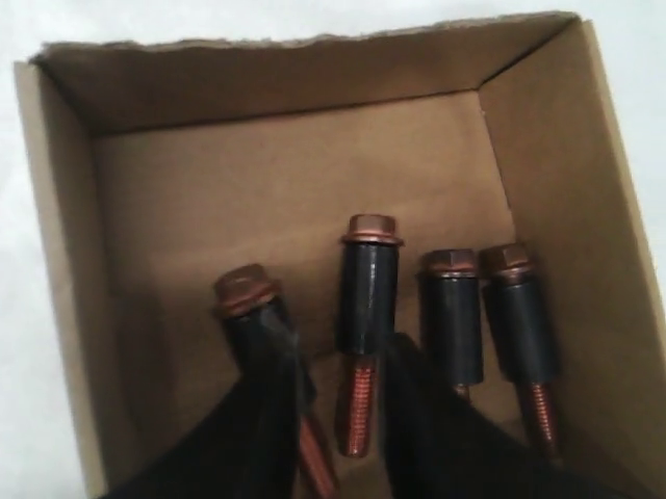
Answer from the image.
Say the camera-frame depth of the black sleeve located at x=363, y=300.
154 mm

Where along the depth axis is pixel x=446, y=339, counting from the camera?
163 mm

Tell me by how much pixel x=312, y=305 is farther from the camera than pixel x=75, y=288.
58 mm

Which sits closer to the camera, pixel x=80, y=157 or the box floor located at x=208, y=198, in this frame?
pixel x=80, y=157

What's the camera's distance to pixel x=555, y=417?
176 mm

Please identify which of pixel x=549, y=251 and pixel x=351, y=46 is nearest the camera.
pixel x=351, y=46

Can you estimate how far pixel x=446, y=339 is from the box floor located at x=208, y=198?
87 mm

